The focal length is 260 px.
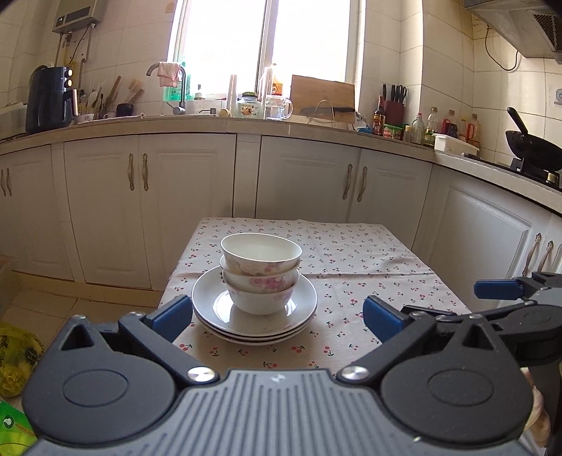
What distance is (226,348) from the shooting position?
31.9cm

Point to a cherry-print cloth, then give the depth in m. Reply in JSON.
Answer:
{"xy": [351, 253], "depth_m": 0.611}

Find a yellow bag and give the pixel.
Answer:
(18, 361)

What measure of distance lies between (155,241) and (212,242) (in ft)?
1.70

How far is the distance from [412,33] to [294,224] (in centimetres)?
137.5

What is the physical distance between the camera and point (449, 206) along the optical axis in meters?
0.90

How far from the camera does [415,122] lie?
3.661 ft

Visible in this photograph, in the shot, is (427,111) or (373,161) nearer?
(373,161)

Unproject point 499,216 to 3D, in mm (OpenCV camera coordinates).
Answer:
(734, -64, 639)

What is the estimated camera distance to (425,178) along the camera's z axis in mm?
1012

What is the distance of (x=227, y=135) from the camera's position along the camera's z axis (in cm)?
85.7

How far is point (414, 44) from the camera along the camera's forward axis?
1.03 m

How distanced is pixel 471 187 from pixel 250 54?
51.79 inches

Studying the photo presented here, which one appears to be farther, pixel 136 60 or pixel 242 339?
pixel 136 60

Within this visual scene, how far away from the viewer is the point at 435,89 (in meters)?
1.07

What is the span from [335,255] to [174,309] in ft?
1.67

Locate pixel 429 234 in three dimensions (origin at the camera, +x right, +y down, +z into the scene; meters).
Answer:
(0.671, -0.008, 1.031)

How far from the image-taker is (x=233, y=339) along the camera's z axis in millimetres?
298

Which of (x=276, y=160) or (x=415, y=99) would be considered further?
(x=415, y=99)
